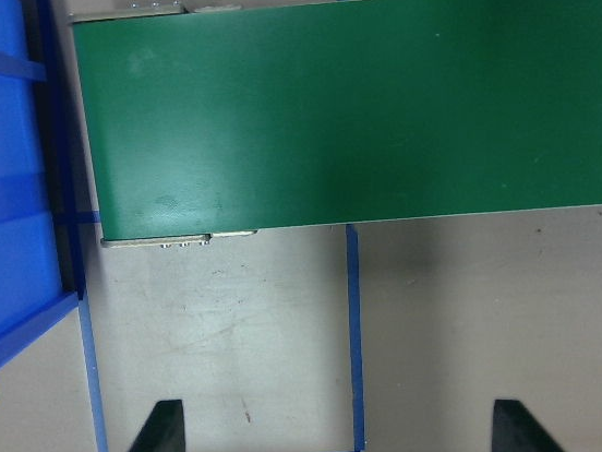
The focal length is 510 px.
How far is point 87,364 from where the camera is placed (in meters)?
0.461

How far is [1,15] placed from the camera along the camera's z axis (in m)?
0.368

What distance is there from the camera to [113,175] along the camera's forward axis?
1.186 feet

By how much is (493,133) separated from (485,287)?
0.500ft

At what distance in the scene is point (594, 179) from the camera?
358 millimetres

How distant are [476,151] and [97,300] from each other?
1.114 ft

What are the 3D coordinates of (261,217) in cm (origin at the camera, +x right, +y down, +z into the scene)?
(-2.9, -0.6, 36.5)

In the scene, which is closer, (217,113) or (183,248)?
(217,113)

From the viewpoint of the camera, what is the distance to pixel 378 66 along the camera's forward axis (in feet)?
1.140

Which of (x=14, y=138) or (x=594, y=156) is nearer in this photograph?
(x=594, y=156)

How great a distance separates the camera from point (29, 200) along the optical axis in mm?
399

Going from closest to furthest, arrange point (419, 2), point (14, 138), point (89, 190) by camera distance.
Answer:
point (419, 2), point (14, 138), point (89, 190)

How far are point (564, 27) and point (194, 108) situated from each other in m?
0.259

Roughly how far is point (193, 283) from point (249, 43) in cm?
21.1

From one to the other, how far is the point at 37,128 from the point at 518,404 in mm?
411

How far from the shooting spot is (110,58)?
1.140ft

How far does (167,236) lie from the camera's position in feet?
1.206

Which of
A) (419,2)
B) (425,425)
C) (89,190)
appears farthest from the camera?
(425,425)

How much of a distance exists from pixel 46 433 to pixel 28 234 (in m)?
0.206

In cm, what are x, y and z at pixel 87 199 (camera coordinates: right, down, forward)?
(-18.2, -2.3, 43.4)

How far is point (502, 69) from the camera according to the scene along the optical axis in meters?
0.347

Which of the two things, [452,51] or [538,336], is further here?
[538,336]

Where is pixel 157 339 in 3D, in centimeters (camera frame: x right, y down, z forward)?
(-12.9, 10.2, 45.6)
